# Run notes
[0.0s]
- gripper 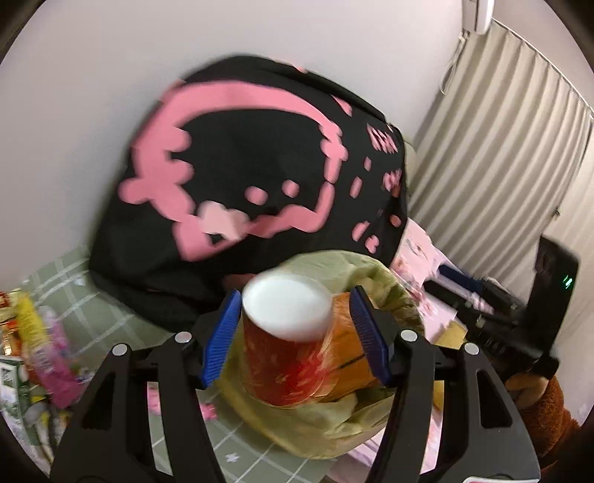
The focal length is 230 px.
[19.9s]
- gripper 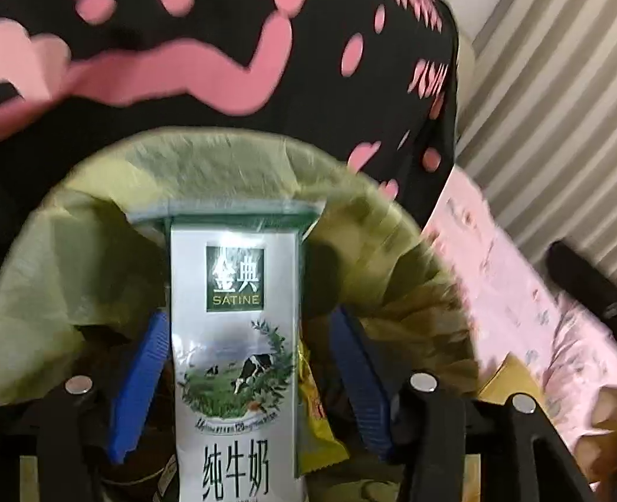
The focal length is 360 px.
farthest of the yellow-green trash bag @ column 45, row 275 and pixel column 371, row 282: pixel column 371, row 282
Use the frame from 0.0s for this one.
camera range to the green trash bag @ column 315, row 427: 149 mm
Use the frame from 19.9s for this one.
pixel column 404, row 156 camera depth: 800 mm
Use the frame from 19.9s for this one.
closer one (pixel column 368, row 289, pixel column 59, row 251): pixel column 59, row 251
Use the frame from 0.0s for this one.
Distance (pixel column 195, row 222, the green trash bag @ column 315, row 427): 234 mm
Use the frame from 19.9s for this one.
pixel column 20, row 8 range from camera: 106 mm
